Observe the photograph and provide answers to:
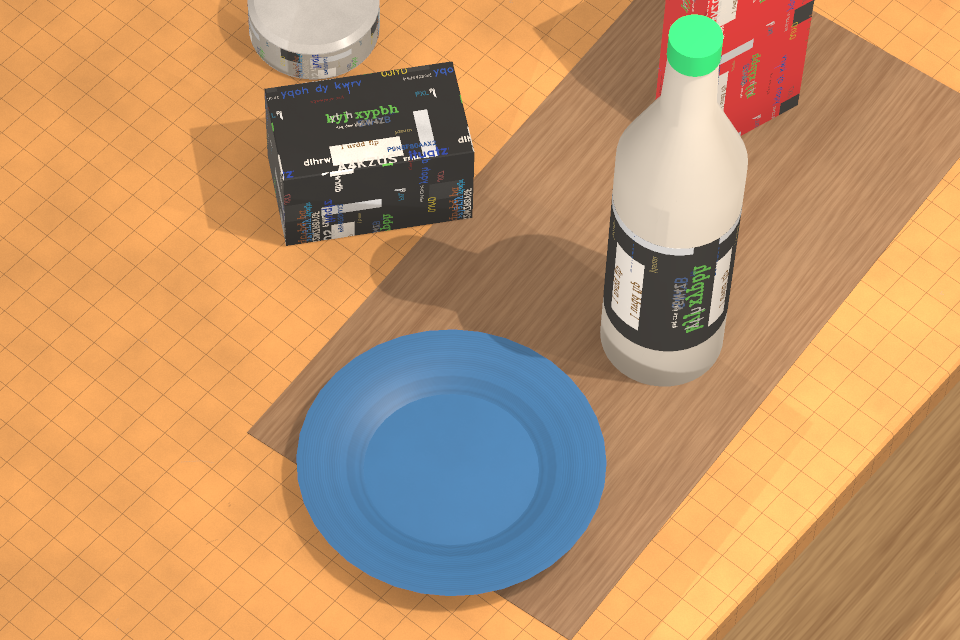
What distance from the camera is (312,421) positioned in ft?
7.117

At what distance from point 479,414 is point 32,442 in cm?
27.0

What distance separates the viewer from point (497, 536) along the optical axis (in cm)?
213.9

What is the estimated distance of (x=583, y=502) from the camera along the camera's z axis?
2.143m

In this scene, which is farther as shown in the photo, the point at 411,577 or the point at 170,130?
the point at 170,130

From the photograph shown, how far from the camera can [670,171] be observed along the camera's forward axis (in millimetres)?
2035

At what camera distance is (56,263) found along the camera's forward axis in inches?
88.42

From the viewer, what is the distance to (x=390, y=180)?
221.7cm

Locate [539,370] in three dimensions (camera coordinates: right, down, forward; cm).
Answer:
(3.6, 3.1, 219.3)

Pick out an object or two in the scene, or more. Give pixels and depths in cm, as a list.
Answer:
- plate (451, 462): 216.7 cm

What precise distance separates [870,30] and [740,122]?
0.128m

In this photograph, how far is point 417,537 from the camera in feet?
7.017

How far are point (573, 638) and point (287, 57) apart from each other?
1.455 ft

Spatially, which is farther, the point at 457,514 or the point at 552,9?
the point at 552,9

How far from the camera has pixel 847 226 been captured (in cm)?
227.2

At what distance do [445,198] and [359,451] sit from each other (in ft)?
0.591

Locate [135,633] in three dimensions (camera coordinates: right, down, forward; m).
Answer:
(-0.201, 0.183, 2.106)
